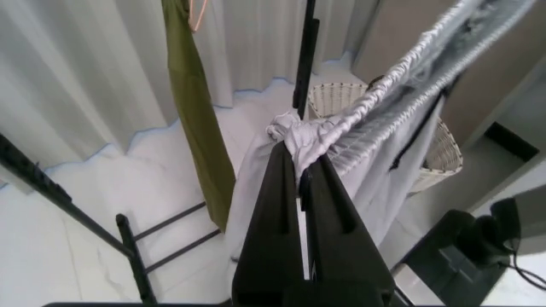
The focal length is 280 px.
- Give the depth of the spot at column 243, row 127 relative to the camera. Answer in feet.
= 4.8
- Give the depth of the spot at column 316, row 68 relative to the camera. Answer in feet.
= 5.7
- Give the depth of the spot at column 509, row 85 relative to the camera. Answer in feet.
= 3.8
- Give the depth of the spot at column 408, row 43 relative to the camera. Answer in feet.
= 4.7
- Give the depth of the spot at column 279, row 97 relative to the camera. Answer in feet.
= 5.3
- Give the depth of the spot at column 209, row 247 relative to the camera. Answer in feet.
= 3.5
- Let me know the depth of the spot at column 522, row 137. Answer in feet.
= 4.4
- What's the distance between the spot at column 243, row 127 and the spot at column 279, row 97 (feet)?
= 1.0
